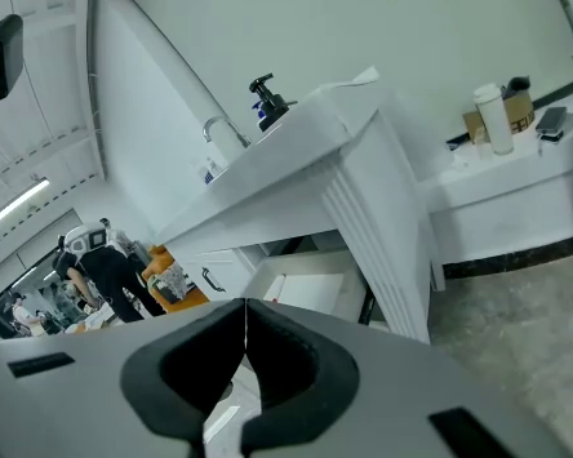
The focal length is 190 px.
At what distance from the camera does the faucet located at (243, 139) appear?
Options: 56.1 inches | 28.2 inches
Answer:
28.2 inches
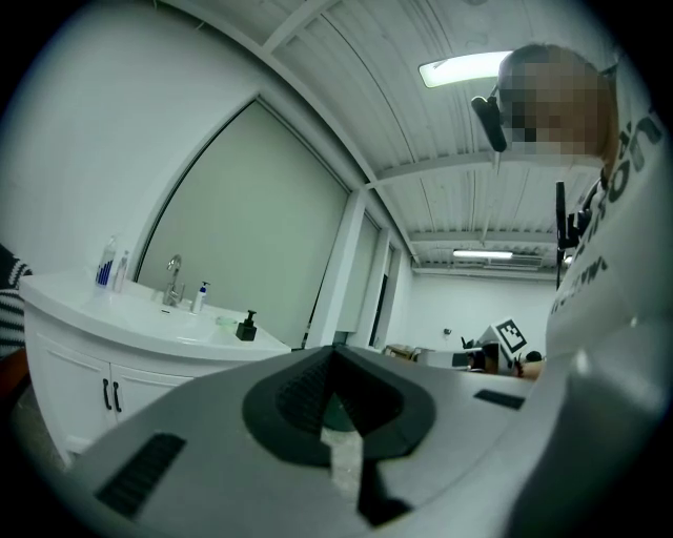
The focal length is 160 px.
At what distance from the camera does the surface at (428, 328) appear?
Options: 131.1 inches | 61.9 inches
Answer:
131.1 inches
